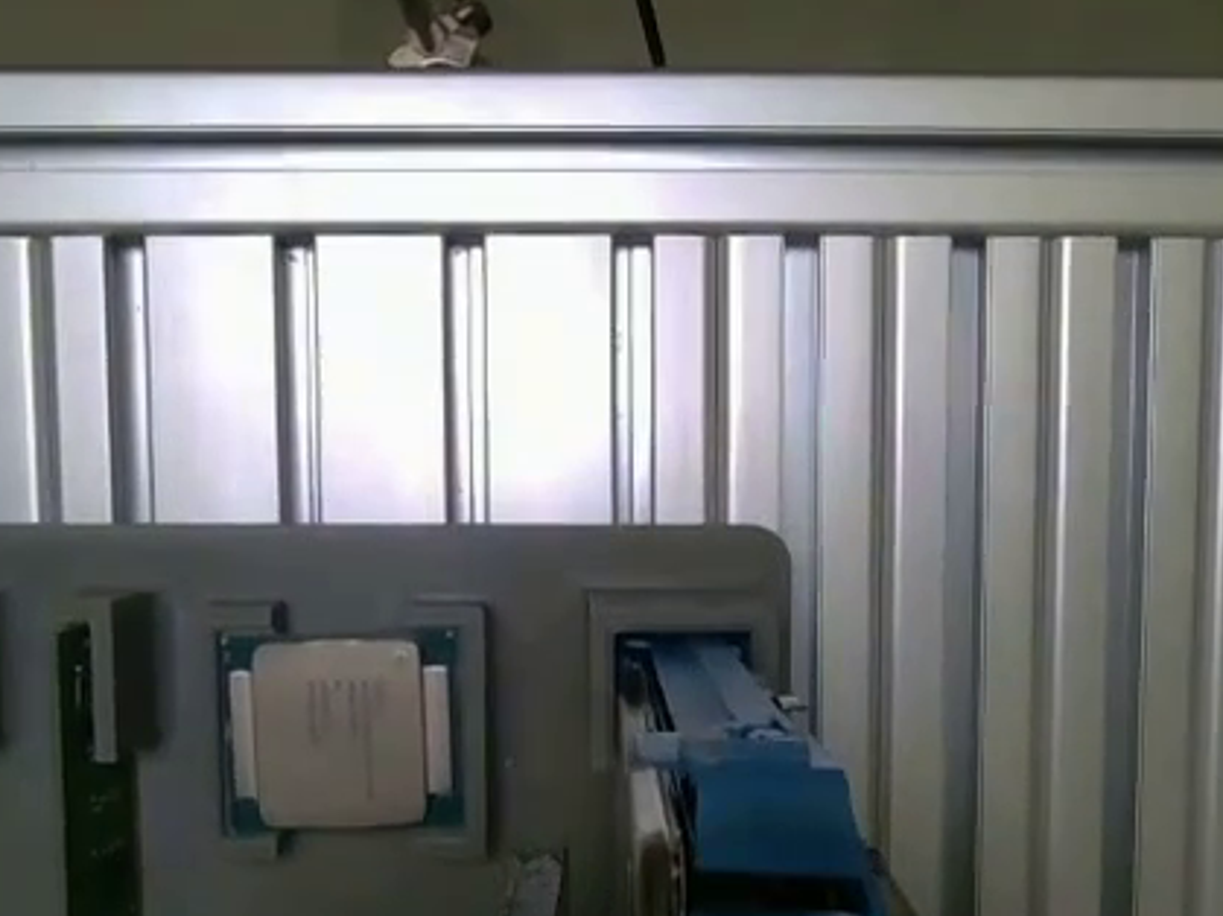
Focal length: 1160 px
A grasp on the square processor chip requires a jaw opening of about 5.2 centimeters.
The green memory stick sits 25.2 centimeters from the camera.
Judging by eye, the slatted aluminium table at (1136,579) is 27.9 centimeters from the camera.
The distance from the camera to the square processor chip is 25.4 centimeters.
